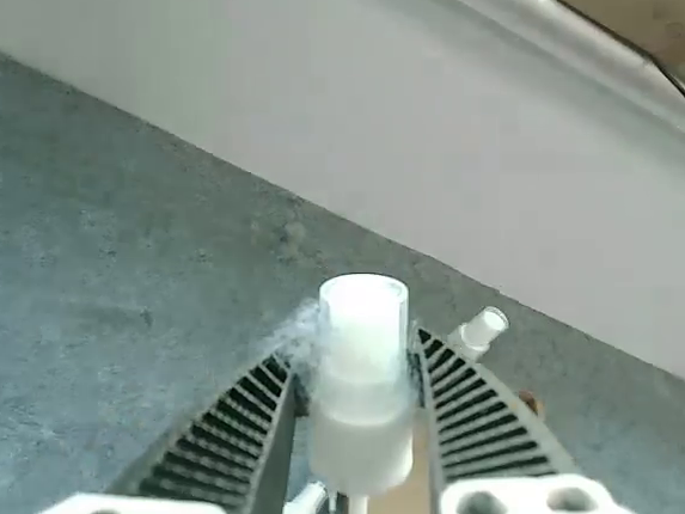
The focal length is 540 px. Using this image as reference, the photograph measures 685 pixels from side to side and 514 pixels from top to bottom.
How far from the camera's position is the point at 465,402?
0.103 m

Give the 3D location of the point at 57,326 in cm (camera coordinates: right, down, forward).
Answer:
(-19.4, 4.8, 37.1)

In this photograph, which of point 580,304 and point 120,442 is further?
point 580,304

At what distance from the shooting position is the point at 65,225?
16.67 inches

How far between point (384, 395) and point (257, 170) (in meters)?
0.437

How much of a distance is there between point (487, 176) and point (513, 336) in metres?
0.173

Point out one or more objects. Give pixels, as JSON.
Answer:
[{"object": "dark cable", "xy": [683, 89]}, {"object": "tan board", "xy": [671, 17]}]

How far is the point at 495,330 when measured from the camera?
1.094 feet

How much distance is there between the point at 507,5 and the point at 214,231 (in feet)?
0.957

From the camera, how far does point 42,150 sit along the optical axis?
1.512 ft

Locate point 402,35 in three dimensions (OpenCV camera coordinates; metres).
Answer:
(0.046, -0.169, 0.416)

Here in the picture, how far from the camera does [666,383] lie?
0.607 meters

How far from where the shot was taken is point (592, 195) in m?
0.478

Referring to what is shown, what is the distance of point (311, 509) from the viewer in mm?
345

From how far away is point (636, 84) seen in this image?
0.395 m

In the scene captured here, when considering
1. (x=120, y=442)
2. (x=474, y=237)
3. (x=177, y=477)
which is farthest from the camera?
(x=474, y=237)

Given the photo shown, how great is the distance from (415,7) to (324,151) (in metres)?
0.147
